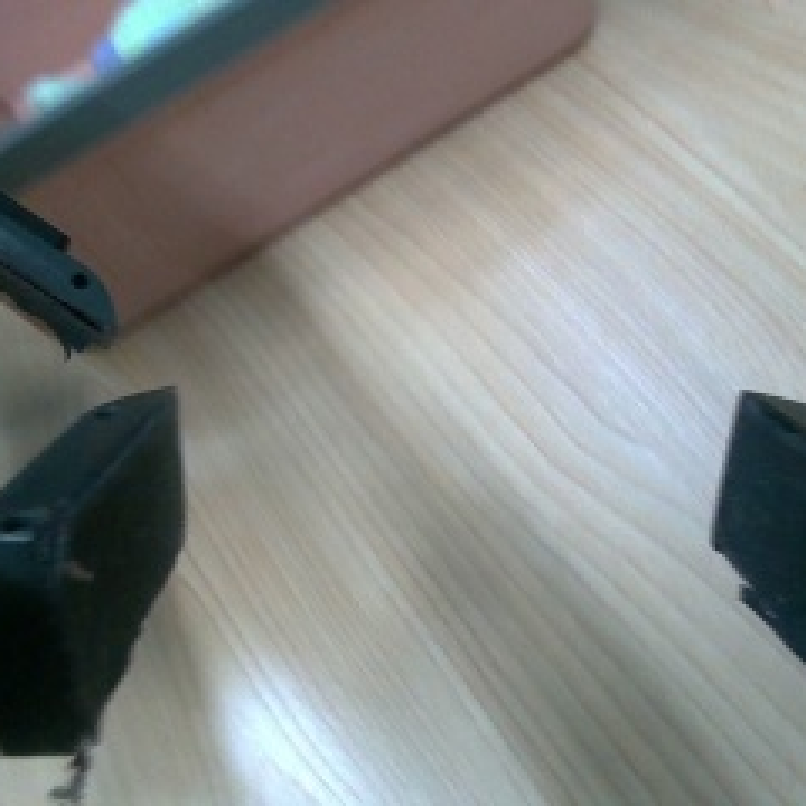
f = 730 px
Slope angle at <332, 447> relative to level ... 0°
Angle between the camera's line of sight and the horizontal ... 59°
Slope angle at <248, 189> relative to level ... 84°
